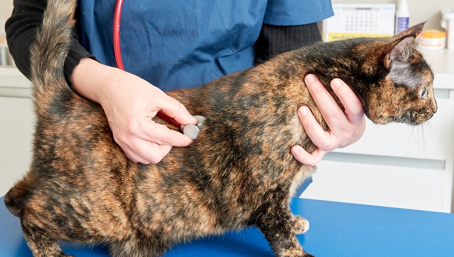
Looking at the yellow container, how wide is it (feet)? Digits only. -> 0.2
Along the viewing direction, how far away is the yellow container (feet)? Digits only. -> 6.0
